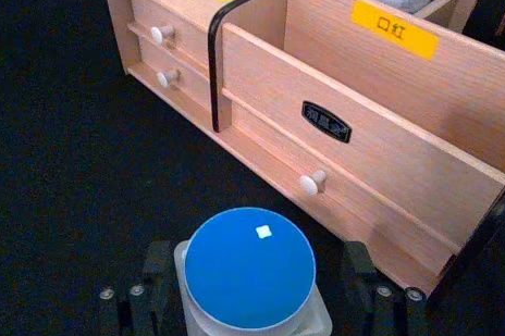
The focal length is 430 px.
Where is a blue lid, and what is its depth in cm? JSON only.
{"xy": [250, 269], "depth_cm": 17.1}
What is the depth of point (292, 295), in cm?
16.3
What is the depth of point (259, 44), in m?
0.228
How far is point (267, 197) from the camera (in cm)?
26.7
